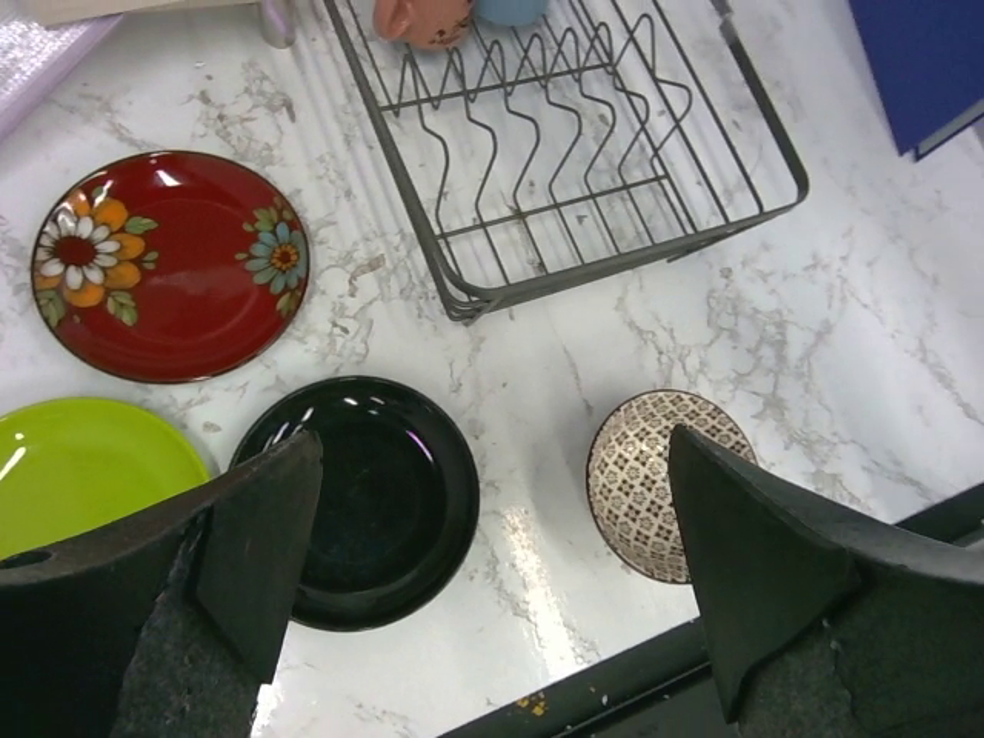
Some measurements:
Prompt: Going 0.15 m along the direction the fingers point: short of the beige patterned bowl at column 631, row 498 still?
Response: no

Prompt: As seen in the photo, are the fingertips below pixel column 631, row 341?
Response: Yes.

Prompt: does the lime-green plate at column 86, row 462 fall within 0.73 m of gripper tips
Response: yes

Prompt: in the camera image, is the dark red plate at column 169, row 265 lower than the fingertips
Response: No.

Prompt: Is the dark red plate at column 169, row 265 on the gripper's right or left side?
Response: To grasp the dark red plate at column 169, row 265, the jaws have to slide left.

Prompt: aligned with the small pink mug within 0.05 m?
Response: no

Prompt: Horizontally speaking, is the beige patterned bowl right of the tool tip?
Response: yes

